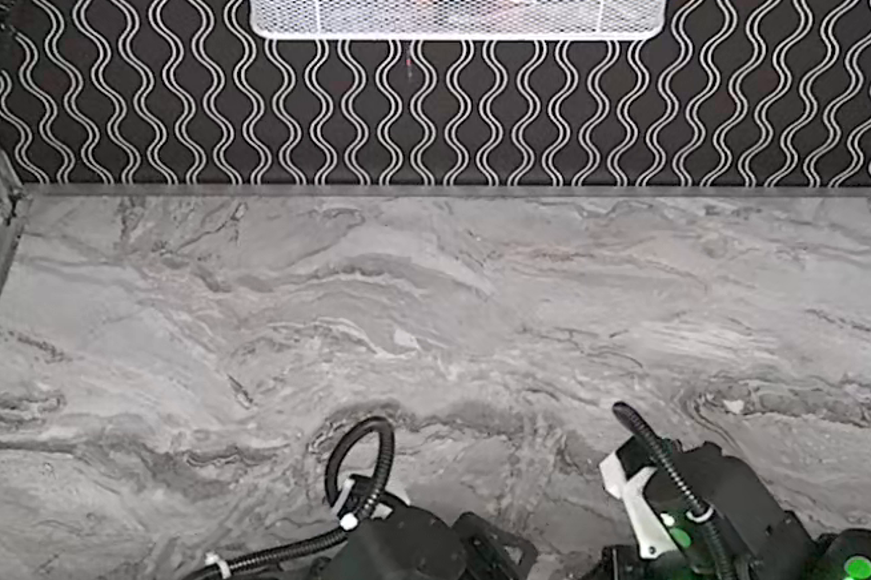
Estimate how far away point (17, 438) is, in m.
1.006
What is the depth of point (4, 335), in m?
1.093
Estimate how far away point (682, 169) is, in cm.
124.8
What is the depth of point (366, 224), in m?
1.195
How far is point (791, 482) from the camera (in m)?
0.978
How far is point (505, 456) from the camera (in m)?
0.997
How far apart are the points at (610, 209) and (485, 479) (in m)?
0.401
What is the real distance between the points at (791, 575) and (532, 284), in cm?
57.5
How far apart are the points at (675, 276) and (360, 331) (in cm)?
37.0
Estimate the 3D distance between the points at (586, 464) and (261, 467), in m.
0.324
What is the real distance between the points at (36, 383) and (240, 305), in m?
0.229
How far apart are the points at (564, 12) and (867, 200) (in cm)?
53.7
